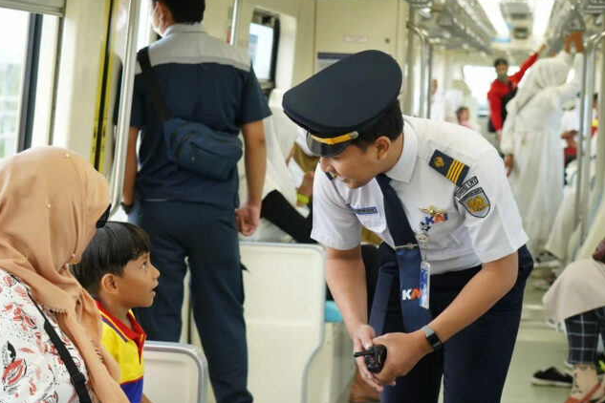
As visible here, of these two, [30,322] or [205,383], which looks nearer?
[30,322]

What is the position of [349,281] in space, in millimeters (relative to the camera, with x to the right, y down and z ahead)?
(128, 218, 2916)

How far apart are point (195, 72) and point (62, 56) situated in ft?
1.78

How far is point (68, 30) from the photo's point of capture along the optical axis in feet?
12.9

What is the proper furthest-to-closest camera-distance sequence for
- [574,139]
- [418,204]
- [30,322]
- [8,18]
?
1. [574,139]
2. [8,18]
3. [418,204]
4. [30,322]

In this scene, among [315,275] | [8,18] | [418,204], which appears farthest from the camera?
[315,275]

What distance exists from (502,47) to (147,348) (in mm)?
16361

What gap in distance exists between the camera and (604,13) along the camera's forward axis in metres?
6.95

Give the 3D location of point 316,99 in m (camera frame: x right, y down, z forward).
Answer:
(0.03, -0.23, 2.40)

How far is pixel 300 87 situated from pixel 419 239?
20.2 inches

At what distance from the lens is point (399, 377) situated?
2.89 meters

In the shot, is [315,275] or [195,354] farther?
[315,275]

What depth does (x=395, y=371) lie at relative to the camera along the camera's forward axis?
260 centimetres

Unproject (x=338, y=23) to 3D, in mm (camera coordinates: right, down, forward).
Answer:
(234, -1151, 6901)

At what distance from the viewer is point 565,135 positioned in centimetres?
1126

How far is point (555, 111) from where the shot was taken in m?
9.44

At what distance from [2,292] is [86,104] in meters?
2.02

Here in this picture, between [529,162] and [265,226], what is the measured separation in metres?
4.80

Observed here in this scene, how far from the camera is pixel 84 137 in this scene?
4.09m

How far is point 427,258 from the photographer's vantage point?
108 inches

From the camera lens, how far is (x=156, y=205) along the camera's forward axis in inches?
168

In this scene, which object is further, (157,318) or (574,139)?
(574,139)

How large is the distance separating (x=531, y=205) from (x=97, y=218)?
7.50 meters
